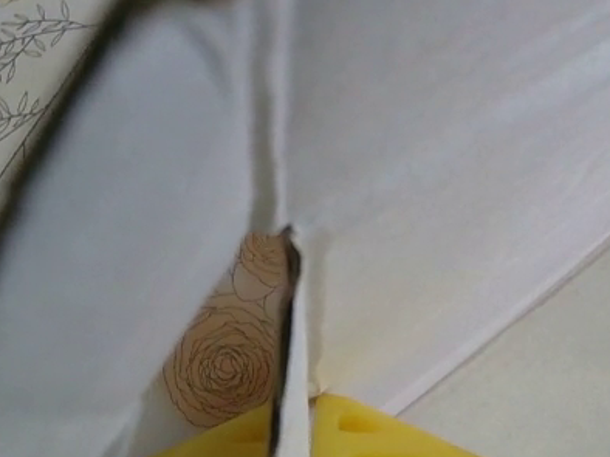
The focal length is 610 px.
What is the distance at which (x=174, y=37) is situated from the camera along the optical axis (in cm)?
21.7

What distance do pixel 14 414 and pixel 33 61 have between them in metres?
0.117

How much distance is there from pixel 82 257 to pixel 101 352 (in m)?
0.030

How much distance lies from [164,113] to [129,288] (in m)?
0.062

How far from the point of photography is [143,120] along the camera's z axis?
204 mm

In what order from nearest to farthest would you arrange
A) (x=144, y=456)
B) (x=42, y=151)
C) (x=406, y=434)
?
(x=406, y=434) → (x=144, y=456) → (x=42, y=151)

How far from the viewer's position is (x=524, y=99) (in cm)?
22.2

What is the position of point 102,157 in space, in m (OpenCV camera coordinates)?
(-0.067, -0.024, 0.197)

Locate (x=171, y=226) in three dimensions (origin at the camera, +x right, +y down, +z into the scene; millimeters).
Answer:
(-43, -1, 195)

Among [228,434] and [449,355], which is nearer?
[228,434]

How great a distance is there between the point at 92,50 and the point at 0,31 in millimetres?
33

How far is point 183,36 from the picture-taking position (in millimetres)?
218

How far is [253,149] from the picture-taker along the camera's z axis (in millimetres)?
210

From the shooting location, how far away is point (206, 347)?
0.186m

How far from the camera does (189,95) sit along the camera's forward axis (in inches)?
8.31

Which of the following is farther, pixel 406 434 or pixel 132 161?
pixel 132 161

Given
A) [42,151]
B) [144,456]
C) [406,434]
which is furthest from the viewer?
[42,151]

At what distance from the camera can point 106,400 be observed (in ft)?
0.602

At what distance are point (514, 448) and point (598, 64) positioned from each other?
0.147 meters

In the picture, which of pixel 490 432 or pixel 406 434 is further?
pixel 490 432

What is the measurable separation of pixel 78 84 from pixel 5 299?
7.6 cm

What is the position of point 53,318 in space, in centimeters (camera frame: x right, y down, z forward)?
(-7.7, 2.7, 18.3)

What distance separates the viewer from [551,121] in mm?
216
